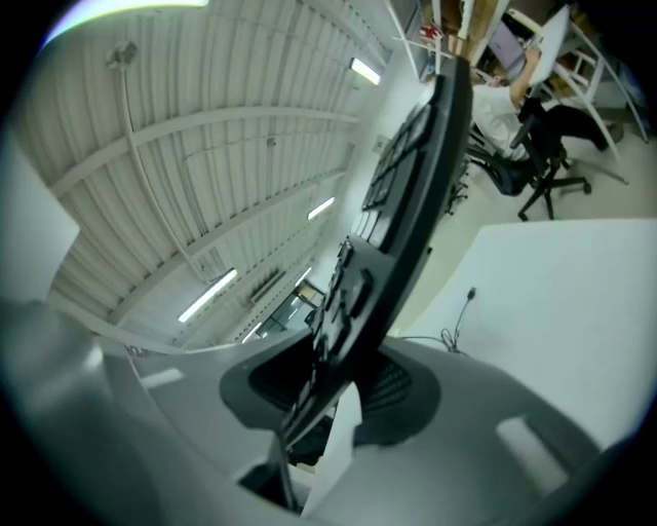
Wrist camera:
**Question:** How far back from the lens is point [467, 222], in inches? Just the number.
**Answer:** 63.9

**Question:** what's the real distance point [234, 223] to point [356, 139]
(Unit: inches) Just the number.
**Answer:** 130.9

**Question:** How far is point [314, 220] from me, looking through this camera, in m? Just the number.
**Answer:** 4.685

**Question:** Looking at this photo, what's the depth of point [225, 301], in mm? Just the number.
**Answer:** 2824

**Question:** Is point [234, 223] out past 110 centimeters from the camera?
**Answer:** Yes.

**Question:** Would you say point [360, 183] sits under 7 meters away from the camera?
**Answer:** Yes.

